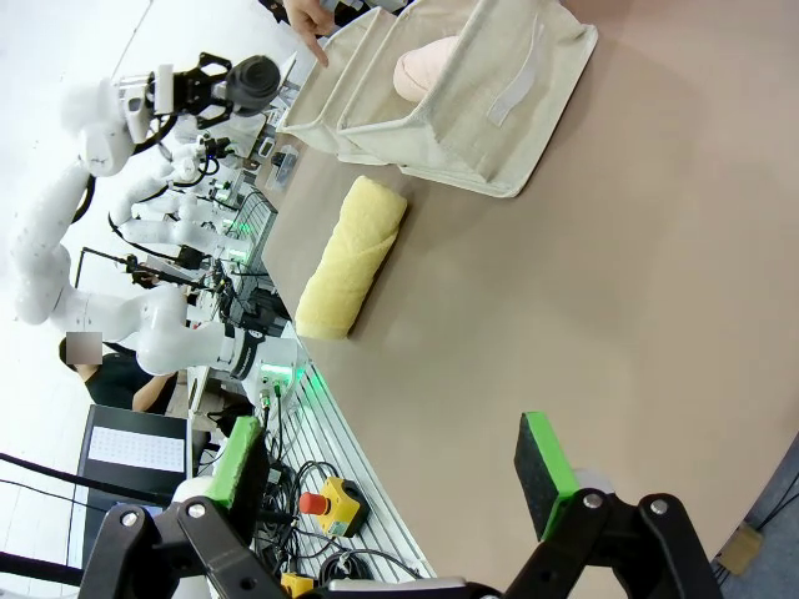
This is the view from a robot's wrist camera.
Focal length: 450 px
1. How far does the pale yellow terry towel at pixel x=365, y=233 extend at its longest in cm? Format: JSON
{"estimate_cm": 20.9}
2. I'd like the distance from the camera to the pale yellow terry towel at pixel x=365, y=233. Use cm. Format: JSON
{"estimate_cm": 55.3}
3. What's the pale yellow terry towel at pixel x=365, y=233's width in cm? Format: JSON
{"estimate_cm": 7.2}
